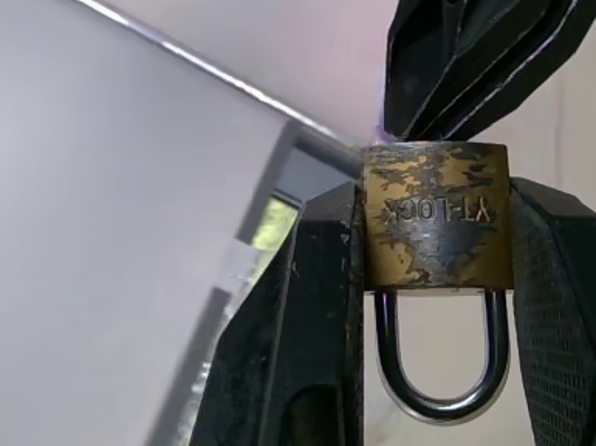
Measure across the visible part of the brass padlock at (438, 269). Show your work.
True span ~ 4.5 cm
Edge pixels: (436, 143), (441, 423)
Apparent span = sqrt((441 - 436)**2 + (423 - 143)**2) = 280 px
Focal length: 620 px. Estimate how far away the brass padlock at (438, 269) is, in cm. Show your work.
Distance = focal length * true span / apparent span = 620 * 4.5 / 280 = 10.0 cm
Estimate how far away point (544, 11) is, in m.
0.094
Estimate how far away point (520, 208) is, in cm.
8.9
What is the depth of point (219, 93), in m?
1.068
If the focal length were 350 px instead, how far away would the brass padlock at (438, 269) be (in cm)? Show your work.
Distance = focal length * true span / apparent span = 350 * 4.5 / 280 = 5.6 cm
